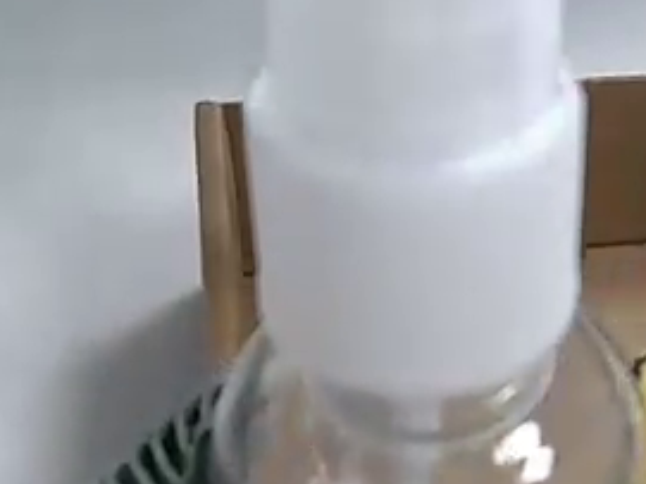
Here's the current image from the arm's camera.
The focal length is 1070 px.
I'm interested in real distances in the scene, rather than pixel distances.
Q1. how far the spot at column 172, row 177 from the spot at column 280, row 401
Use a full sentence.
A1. distance from the spot at column 172, row 177 to the spot at column 280, row 401 is roughly 24.4 cm

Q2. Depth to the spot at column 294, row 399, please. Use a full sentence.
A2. The spot at column 294, row 399 appears at a camera distance of 9.9 cm.

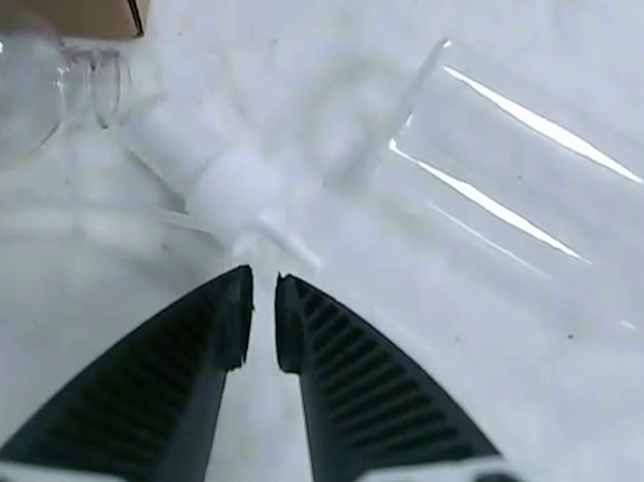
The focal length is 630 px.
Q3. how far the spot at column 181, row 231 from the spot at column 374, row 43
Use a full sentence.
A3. distance from the spot at column 181, row 231 to the spot at column 374, row 43 is roughly 8.6 cm

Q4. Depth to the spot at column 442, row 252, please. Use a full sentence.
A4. The spot at column 442, row 252 appears at a camera distance of 18.2 cm.

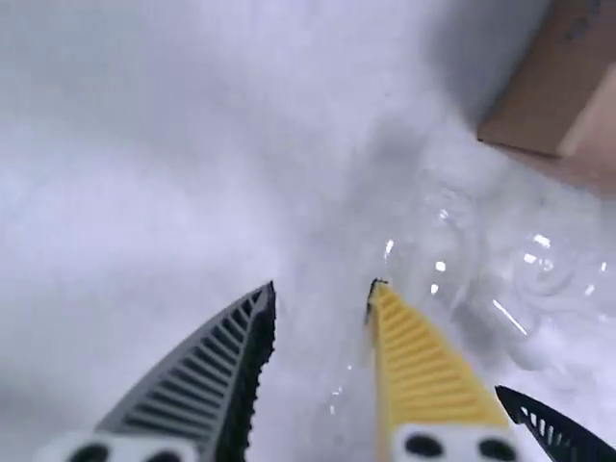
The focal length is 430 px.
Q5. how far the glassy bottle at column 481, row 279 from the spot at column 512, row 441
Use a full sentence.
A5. distance from the glassy bottle at column 481, row 279 to the spot at column 512, row 441 is roughly 11.6 cm

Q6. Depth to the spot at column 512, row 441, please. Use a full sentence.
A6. The spot at column 512, row 441 appears at a camera distance of 7.5 cm.

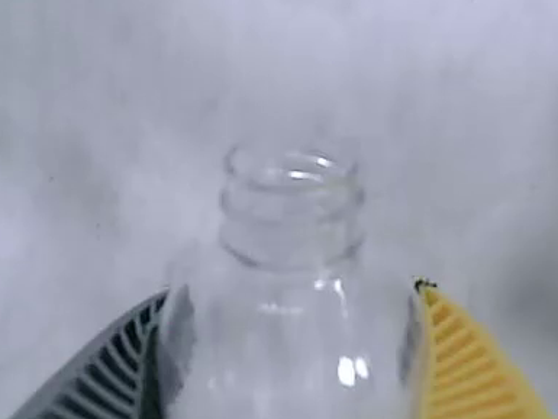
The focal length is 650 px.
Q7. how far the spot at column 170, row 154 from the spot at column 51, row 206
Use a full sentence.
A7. distance from the spot at column 170, row 154 to the spot at column 51, row 206 is roughly 3.0 cm

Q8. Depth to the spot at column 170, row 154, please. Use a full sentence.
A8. The spot at column 170, row 154 appears at a camera distance of 14.7 cm.

